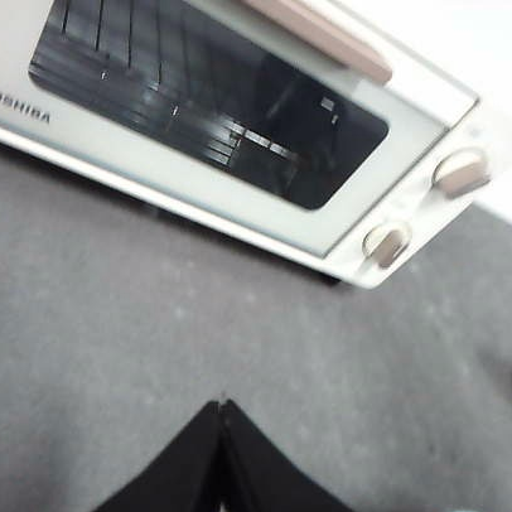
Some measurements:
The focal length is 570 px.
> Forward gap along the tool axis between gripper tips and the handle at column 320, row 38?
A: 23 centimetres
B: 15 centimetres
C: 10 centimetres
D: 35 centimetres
A
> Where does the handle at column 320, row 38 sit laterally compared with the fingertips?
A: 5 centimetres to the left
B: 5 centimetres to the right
B
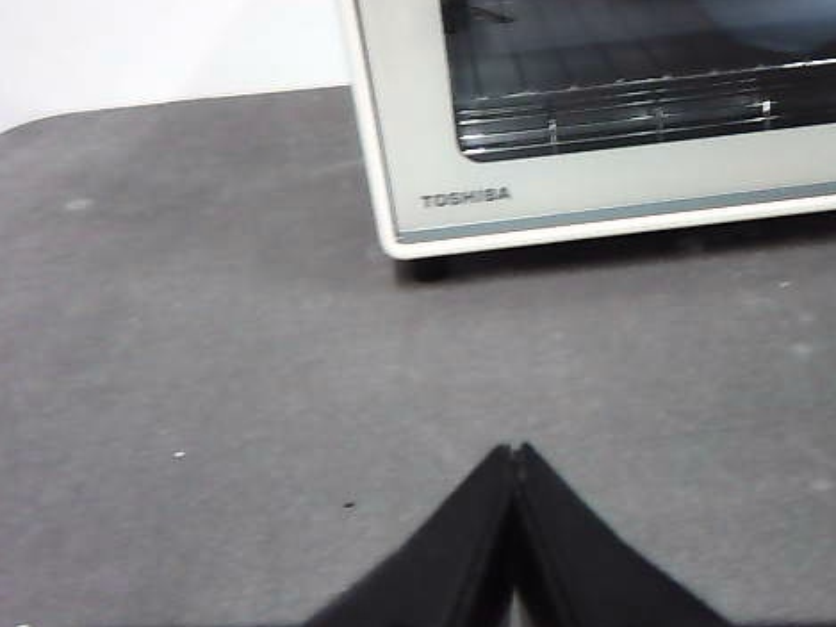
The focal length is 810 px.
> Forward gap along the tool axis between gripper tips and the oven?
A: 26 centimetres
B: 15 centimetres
A
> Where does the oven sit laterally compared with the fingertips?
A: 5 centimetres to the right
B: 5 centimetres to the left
A
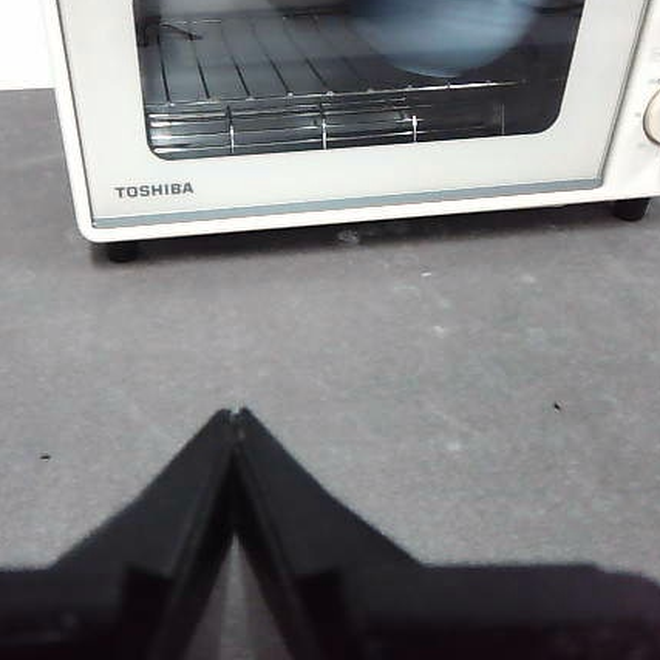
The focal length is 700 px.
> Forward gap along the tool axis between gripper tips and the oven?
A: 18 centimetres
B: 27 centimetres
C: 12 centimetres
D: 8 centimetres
B
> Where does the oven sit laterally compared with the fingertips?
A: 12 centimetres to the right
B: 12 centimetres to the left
A
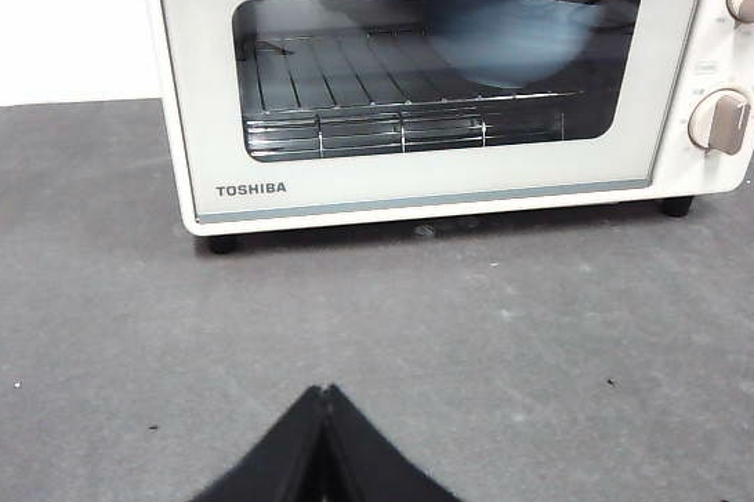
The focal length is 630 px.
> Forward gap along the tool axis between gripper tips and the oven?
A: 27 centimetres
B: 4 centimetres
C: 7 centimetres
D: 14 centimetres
A
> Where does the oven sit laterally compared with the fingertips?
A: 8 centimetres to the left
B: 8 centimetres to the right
B
